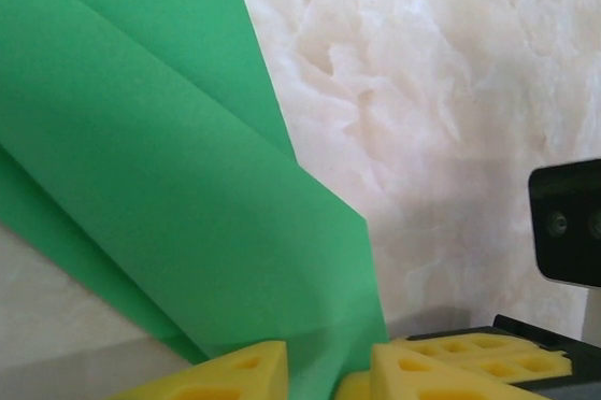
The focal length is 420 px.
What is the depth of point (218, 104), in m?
0.092
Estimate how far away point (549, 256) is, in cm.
14.1
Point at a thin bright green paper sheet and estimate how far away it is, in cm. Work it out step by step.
Position in the image: (240, 246)
Edges: (113, 260), (246, 124)
Apparent span = sqrt((246 - 113)**2 + (260 - 124)**2) = 190 px
Physical span ~ 4.0 cm
Depth = focal length * physical span / apparent span = 420 * 4.0 / 190 = 8.8 cm
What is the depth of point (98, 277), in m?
0.084
